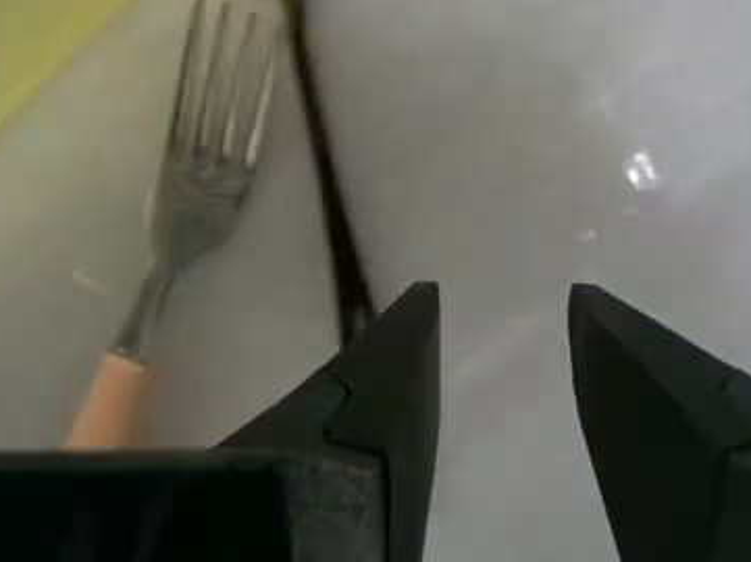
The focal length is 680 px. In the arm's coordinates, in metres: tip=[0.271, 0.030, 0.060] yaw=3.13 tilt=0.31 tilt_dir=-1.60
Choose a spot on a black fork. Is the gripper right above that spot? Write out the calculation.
Black fork: at (302, 61)
Going straight down, the gripper lands at: (483, 257)
Offset right in the picture ≈ -0.047 m
Offset up in the picture ≈ 0.051 m
Picture right, in the arm's axes = (cos(yaw), sin(yaw)) = (cos(3.13), sin(3.13)) = (-1.000, 0.012)
Picture up, in the arm's axes = (-sin(yaw), cos(yaw)) = (-0.012, -1.000)
Move = offset right × picture right + offset up × picture up = -0.047 × (-1.000, 0.012) + 0.051 × (-0.012, -1.000) = (0.046, -0.052) m
Goal = tip + move = (0.271, 0.030) + (0.046, -0.052) = (0.317, -0.022) m
Distance to move = √(0.046² + (-0.052)²) = 0.069 m
Lined up (within 0.02 m)? 0.069 ≥ 0.02, so no
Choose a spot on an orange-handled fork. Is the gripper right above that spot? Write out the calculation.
Orange-handled fork: at (179, 219)
Going straight down, the gripper lands at: (483, 257)
Offset right in the picture ≈ -0.080 m
Offset up in the picture ≈ 0.011 m
Picture right, in the arm's axes = (cos(yaw), sin(yaw)) = (cos(3.13), sin(3.13)) = (-1.000, 0.012)
Picture up, in the arm's axes = (-sin(yaw), cos(yaw)) = (-0.012, -1.000)
Move = offset right × picture right + offset up × picture up = -0.080 × (-1.000, 0.012) + 0.011 × (-0.012, -1.000) = (0.080, -0.012) m
Goal = tip + move = (0.271, 0.030) + (0.080, -0.012) = (0.351, 0.018) m
Distance to move = √(0.080² + (-0.012)²) = 0.081 m
Lined up (within 0.02 m)? 0.081 ≥ 0.02, so no
